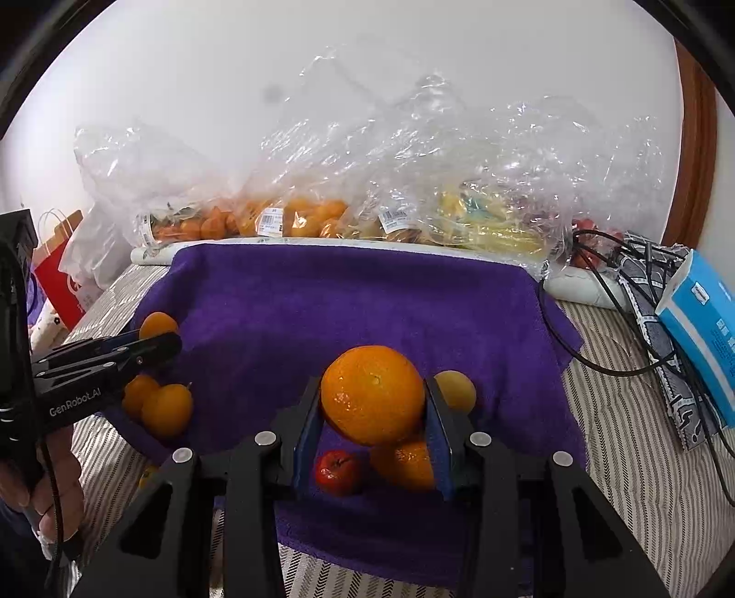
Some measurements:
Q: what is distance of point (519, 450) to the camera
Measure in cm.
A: 11.4 centimeters
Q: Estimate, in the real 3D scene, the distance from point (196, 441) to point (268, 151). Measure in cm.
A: 34.0 centimeters
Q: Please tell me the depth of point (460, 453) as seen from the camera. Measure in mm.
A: 72 millimeters
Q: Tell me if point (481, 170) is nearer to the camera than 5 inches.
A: No
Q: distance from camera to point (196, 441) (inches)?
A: 5.6 inches
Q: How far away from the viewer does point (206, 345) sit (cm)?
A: 20.7 centimeters
